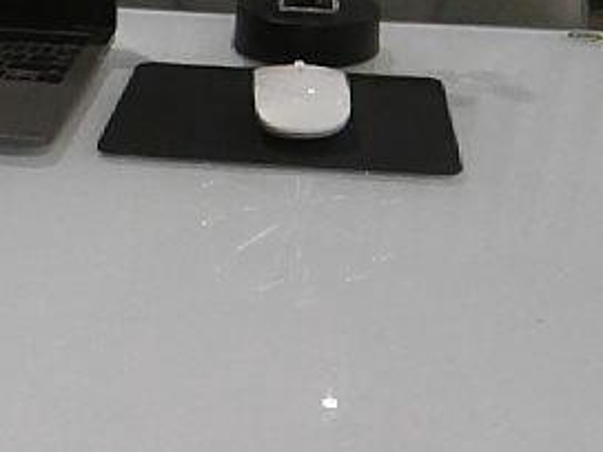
Q1. The surface at <431, 96> vs the surface at <377, 448>, which is nearer the lens?
A1. The surface at <377, 448> is the nearer one.

Q2. Quick one: depth of the surface at <58, 153>?
A2. Somewhere near 616 mm.

Q3. If you measured from the camera, would the surface at <258, 54> or the surface at <211, 271> be closer?
A3. The surface at <211, 271> is nearer.

Q4. closer one? the surface at <69, 36> / the surface at <284, 216>
A4. That would be the surface at <284, 216>.

